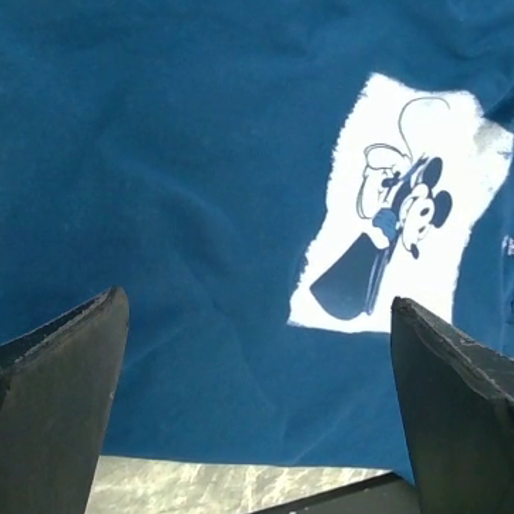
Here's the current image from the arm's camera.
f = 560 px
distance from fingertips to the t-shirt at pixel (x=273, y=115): 0.17 metres
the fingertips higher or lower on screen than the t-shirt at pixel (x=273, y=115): lower
